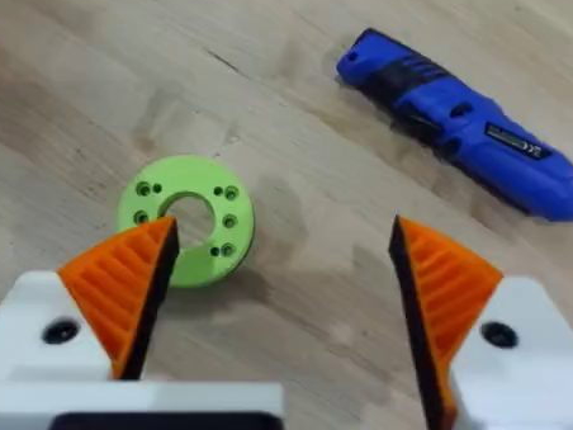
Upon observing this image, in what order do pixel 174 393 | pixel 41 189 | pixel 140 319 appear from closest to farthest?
pixel 174 393
pixel 140 319
pixel 41 189

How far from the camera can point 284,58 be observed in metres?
0.345

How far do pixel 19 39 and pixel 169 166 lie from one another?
13.9cm

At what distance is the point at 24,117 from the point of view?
1.017 feet

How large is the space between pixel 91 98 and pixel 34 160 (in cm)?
5.7

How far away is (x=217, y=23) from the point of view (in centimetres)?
33.9

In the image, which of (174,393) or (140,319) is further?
(140,319)

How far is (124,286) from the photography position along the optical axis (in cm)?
11.1

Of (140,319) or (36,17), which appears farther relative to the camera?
(36,17)

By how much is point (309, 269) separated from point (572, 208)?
0.615 ft

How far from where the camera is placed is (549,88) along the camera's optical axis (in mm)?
375

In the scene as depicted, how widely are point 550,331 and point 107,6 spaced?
0.343 meters

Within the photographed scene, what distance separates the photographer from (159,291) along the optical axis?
0.125 metres

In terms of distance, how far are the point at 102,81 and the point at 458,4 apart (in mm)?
281

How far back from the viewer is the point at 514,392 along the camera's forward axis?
0.084 metres

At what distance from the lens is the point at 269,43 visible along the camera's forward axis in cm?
34.5

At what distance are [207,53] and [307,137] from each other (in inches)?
3.77

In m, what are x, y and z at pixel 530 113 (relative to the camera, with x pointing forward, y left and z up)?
(0.371, -0.193, 0.081)

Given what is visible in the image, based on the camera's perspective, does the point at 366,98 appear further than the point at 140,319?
Yes

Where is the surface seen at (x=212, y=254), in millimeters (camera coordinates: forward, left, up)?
(305, 49, -26)

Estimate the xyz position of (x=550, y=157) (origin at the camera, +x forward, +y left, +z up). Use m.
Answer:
(0.326, -0.183, 0.040)

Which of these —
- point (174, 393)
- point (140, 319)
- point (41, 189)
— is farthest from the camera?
point (41, 189)

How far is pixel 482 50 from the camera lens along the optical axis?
0.370m
